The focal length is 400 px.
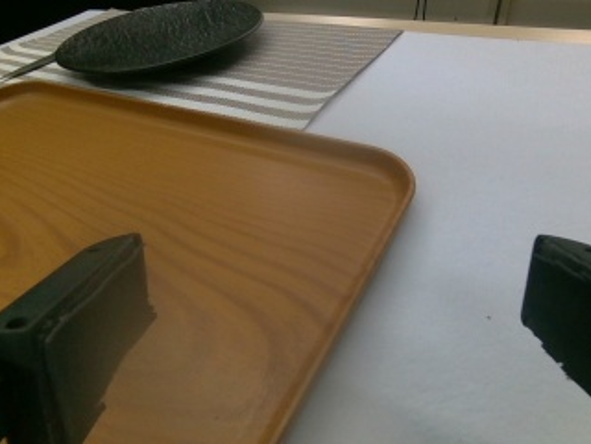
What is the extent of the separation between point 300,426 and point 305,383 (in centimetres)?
1.6

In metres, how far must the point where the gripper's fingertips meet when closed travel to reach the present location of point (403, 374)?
0.068

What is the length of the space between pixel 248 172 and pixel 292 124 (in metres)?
0.060

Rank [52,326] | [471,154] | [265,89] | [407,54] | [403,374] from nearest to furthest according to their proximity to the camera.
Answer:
[52,326], [403,374], [471,154], [265,89], [407,54]

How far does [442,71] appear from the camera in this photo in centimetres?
31.8

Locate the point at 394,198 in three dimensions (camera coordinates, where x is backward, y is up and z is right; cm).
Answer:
(-20.9, 1.2, 5.1)

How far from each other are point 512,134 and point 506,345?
0.491 ft

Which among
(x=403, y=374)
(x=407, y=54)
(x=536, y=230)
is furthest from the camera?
(x=407, y=54)

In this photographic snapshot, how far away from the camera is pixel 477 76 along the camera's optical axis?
30.5 cm

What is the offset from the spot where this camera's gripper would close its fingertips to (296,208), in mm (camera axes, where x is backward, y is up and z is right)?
(-100, 14, -9)

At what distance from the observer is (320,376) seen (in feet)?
0.491

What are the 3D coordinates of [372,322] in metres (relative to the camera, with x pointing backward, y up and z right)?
(-0.164, -0.041, 0.031)

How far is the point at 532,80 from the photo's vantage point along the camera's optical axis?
0.959 feet

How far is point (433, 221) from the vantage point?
20.2 centimetres

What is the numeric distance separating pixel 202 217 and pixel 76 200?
81mm

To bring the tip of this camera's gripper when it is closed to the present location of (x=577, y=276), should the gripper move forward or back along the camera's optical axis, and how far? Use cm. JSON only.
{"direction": "back", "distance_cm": 3.8}

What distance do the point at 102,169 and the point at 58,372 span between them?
8.66 inches

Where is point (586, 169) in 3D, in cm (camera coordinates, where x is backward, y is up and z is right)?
(-21.8, 2.9, 16.0)

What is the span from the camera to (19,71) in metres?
0.416

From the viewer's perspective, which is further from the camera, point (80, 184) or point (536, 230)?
point (80, 184)

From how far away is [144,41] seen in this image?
1.333 ft

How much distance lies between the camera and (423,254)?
0.187 meters

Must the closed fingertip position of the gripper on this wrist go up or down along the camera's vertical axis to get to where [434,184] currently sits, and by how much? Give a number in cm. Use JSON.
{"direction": "up", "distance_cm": 2.7}

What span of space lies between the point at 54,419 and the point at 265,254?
13.2 cm

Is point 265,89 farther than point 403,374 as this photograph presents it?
Yes

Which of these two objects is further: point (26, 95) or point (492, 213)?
point (26, 95)

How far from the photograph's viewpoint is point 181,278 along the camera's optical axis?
0.608 feet
